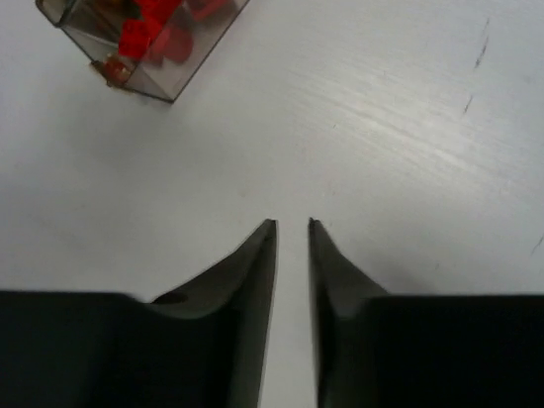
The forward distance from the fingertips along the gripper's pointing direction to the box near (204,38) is 20.9 centimeters.
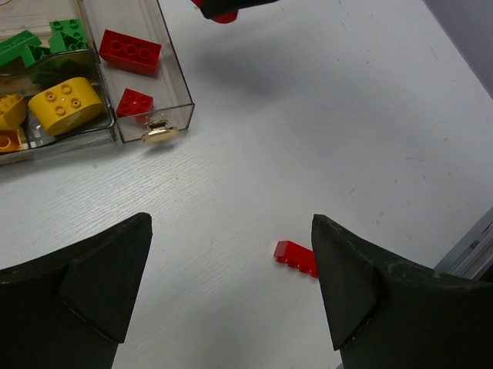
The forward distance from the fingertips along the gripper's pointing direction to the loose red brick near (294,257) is 7.2 centimeters.
